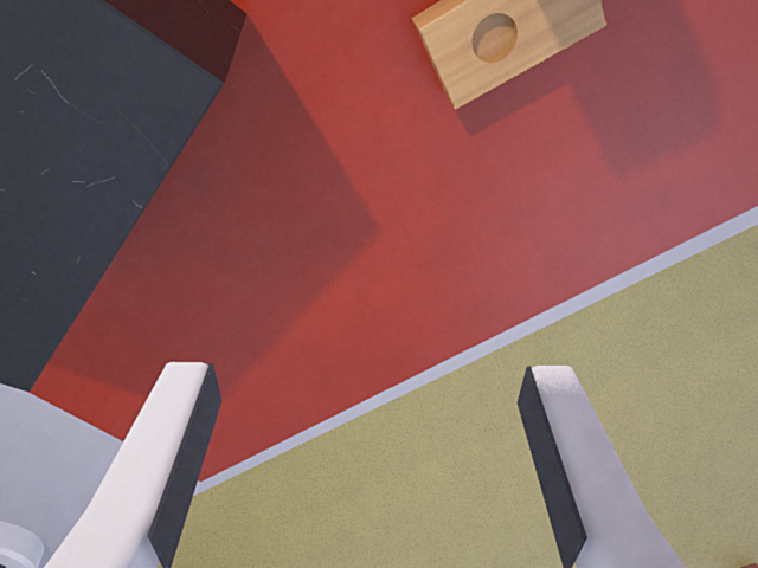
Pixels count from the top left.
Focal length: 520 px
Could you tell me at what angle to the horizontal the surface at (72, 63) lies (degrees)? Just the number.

0

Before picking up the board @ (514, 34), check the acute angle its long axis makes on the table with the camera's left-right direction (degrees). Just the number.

28

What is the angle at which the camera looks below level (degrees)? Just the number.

50

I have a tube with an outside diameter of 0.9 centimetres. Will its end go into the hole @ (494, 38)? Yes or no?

Yes.

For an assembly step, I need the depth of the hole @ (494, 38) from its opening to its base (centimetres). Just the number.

0.5

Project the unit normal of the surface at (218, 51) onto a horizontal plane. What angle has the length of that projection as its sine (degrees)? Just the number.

90

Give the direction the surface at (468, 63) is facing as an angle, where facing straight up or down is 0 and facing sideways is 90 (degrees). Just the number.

0

